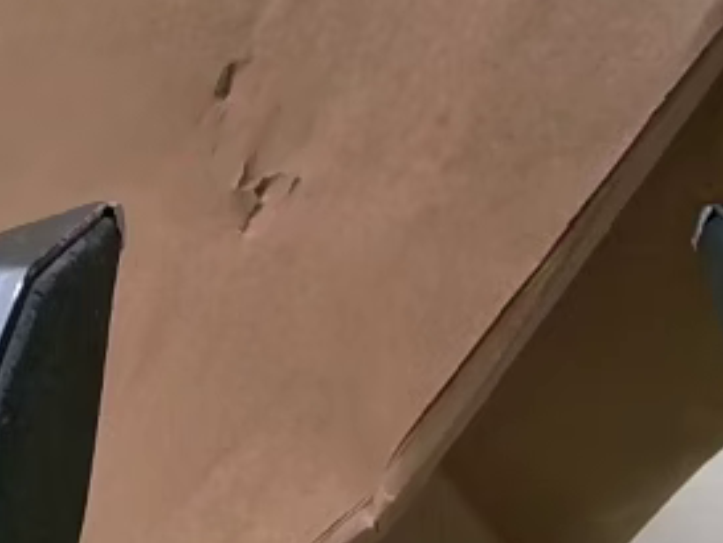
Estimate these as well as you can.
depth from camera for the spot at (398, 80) 12.6 centimetres
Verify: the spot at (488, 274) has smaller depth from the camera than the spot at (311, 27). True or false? true
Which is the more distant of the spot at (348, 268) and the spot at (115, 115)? the spot at (115, 115)
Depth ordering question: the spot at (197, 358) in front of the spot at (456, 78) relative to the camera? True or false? false
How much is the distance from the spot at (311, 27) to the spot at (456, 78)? 2.8 centimetres
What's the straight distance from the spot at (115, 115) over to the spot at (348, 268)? 6.3 centimetres
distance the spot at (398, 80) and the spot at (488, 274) 2.8 centimetres
